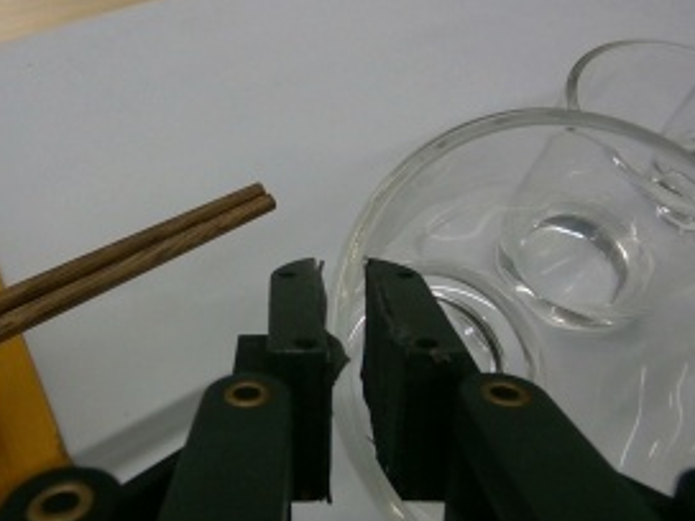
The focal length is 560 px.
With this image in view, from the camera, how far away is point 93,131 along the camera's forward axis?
24.9 centimetres

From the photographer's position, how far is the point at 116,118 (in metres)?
0.255

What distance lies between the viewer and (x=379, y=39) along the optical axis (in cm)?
31.4

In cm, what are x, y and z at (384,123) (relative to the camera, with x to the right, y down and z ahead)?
(1.7, -6.7, 27.7)

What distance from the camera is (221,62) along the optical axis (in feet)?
0.941

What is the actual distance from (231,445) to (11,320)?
0.272 feet

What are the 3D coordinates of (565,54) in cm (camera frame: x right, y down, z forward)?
(12.3, -11.6, 32.7)

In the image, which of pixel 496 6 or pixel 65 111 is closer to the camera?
pixel 65 111

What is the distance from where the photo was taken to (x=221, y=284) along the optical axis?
21.4cm

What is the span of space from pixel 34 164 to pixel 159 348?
109 millimetres

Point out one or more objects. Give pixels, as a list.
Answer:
- tilted glass [573, 343]

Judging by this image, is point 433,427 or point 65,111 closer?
point 433,427

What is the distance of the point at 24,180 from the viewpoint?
0.228 meters

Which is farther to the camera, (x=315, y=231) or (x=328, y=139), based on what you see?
(x=328, y=139)

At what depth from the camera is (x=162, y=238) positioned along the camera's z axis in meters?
0.133

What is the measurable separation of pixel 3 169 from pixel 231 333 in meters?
0.130

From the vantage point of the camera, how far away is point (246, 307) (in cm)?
21.0

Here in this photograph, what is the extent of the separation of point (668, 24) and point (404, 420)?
1.230 feet
